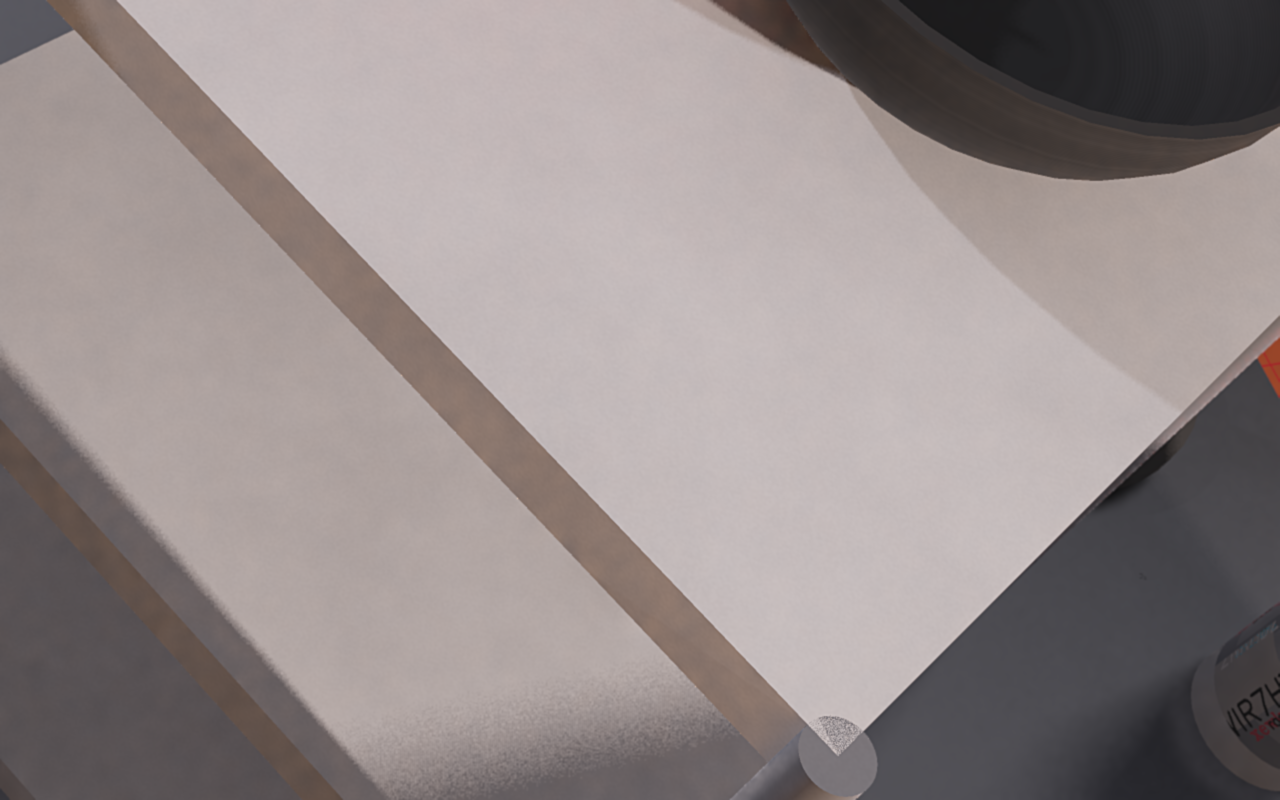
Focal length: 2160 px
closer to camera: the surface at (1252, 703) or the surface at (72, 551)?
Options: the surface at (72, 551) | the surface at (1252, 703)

the surface at (72, 551)

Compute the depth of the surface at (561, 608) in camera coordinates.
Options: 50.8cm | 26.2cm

50.8cm

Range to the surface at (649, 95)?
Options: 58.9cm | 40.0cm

40.0cm

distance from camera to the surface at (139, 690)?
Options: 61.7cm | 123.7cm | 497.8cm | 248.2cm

61.7cm

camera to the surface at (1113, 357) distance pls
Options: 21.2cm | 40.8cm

40.8cm

